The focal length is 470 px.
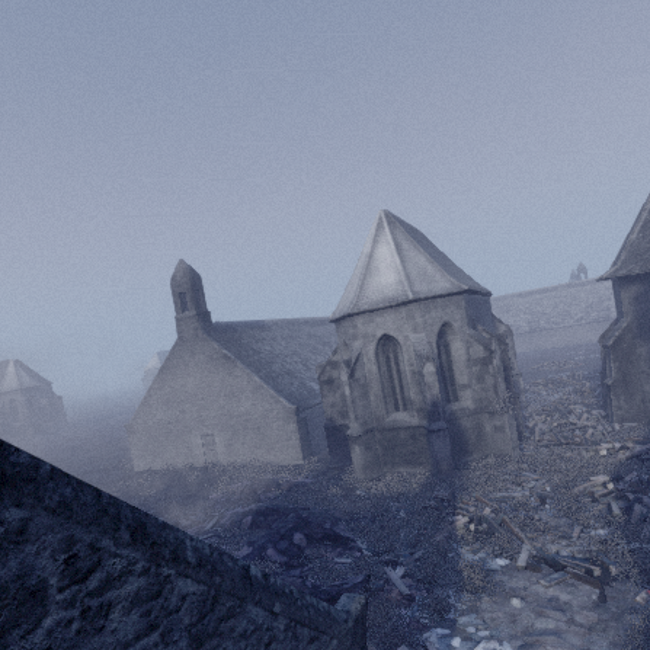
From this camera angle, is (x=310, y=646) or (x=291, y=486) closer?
(x=310, y=646)

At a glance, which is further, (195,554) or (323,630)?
(323,630)

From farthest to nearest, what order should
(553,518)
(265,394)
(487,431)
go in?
(265,394)
(487,431)
(553,518)

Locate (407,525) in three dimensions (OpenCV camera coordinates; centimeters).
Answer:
(264, 651, 1450)

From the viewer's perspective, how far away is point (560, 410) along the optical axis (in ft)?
84.3

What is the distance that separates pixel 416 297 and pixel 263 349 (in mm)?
14742

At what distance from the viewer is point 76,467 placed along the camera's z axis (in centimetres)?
3626

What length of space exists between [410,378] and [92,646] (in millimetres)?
18180

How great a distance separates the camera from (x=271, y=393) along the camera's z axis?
2637 centimetres

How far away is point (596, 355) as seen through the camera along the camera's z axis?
51025mm

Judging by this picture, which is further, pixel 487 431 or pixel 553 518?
pixel 487 431

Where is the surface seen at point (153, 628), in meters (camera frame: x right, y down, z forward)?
(-1.15, 2.04, 2.89)

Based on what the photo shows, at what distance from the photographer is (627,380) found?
2260cm

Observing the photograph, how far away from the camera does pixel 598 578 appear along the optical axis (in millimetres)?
10554

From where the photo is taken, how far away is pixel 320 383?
23.1 meters

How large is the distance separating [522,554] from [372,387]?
9.81 metres

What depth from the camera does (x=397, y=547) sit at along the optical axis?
13174 mm

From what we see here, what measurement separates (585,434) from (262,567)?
16.1 m

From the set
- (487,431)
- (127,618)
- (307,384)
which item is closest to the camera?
(127,618)

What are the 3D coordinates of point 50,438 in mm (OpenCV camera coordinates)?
(-38498, 16088, 62385)

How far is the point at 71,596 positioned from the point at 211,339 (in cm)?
2664

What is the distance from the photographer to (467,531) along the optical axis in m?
12.9

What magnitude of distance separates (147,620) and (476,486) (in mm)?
17004
